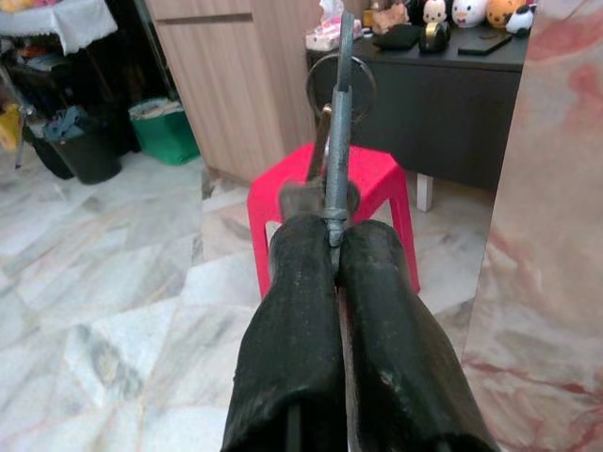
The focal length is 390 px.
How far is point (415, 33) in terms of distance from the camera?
1079 millimetres

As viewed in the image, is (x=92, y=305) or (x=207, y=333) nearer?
(x=207, y=333)

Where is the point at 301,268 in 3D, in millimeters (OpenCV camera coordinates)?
(0, 9, 74)

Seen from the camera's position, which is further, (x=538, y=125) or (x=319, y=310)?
(x=538, y=125)

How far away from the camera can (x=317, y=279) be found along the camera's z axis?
7.1cm

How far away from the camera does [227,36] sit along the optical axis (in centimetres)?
114.9

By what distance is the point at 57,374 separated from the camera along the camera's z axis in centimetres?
106.1

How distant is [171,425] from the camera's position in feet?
2.913

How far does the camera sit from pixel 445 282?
107.8 cm

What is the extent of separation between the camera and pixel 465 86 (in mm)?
909

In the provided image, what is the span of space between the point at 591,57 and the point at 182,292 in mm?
1182

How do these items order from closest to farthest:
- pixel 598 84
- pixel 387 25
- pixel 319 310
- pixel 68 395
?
1. pixel 319 310
2. pixel 598 84
3. pixel 68 395
4. pixel 387 25

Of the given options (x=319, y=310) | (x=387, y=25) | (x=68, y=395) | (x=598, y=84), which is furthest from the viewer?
(x=387, y=25)

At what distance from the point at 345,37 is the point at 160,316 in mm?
1180

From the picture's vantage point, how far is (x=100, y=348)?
3.625ft

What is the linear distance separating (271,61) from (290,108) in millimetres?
160

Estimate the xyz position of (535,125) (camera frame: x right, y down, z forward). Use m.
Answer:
(0.188, -0.078, 0.302)

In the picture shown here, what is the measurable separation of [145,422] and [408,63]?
110.3 cm

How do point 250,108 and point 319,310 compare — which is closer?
point 319,310

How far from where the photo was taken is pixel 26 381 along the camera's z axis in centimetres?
106.0

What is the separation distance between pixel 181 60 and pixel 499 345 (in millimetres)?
1387

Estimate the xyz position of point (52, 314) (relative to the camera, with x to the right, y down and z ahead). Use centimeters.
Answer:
(-82.9, 30.2, 126.0)

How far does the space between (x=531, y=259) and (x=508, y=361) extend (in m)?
0.153
